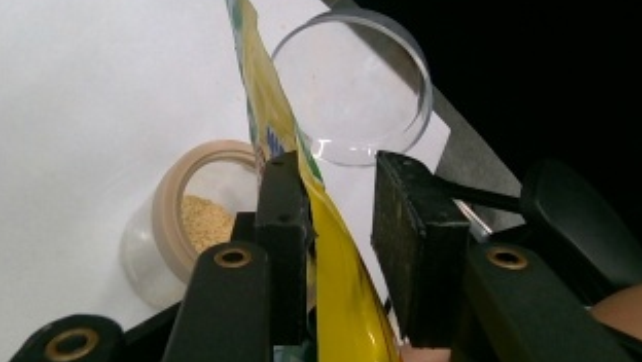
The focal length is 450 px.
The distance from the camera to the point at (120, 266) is 0.263 m.
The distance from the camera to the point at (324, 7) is 0.451 m.
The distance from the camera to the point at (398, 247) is 0.091 m.
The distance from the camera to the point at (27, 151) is 0.255 m.
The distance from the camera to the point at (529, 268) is 0.073 m.
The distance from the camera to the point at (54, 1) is 0.295 m.
